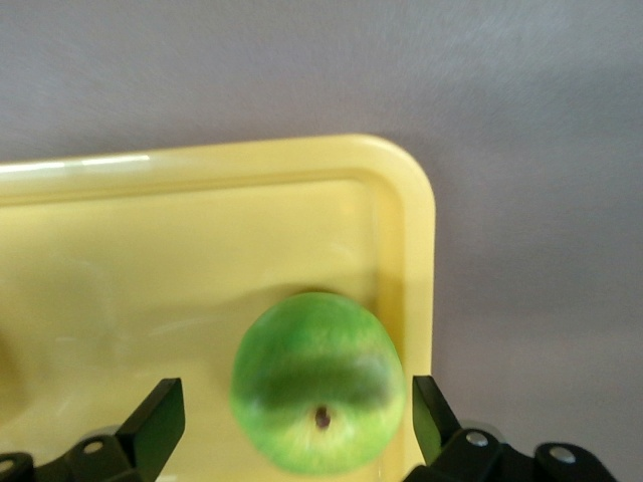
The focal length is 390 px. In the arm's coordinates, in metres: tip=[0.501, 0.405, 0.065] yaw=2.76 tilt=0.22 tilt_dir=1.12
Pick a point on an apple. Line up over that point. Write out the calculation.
Apple: at (318, 395)
Where the gripper would land: (298, 384)
Offset right in the picture: about 0.009 m
Offset up in the picture: about -0.002 m
Picture right, in the arm's axes = (cos(yaw), sin(yaw)) = (cos(2.76), sin(2.76)) = (-0.928, 0.372)
Picture up, in the arm's axes = (-sin(yaw), cos(yaw)) = (-0.372, -0.928)
Move = offset right * picture right + offset up * picture up = 0.009 * (-0.928, 0.372) + (-0.002) * (-0.372, -0.928) = (-0.008, 0.005) m
Target = tip + move = (0.501, 0.405) + (-0.008, 0.005) = (0.493, 0.410) m
Length of the move = sqrt((-0.008)^2 + 0.005^2) = 0.009 m
Lined up already (within 0.02 m)? 0.009 < 0.02, so yes
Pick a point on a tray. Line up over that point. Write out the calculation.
Tray: at (202, 162)
Where the gripper would land: (298, 384)
Offset right in the picture: about -0.040 m
Offset up in the picture: about 0.089 m
Picture right, in the arm's axes = (cos(yaw), sin(yaw)) = (cos(2.76), sin(2.76)) = (-0.928, 0.372)
Picture up, in the arm's axes = (-sin(yaw), cos(yaw)) = (-0.372, -0.928)
Move = offset right * picture right + offset up * picture up = -0.040 * (-0.928, 0.372) + 0.089 * (-0.372, -0.928) = (0.004, -0.097) m
Target = tip + move = (0.501, 0.405) + (0.004, -0.097) = (0.505, 0.308) m
Length of the move = sqrt(0.004^2 + (-0.097)^2) = 0.097 m
Lined up already (within 0.02 m)? 0.097 >= 0.02, so no
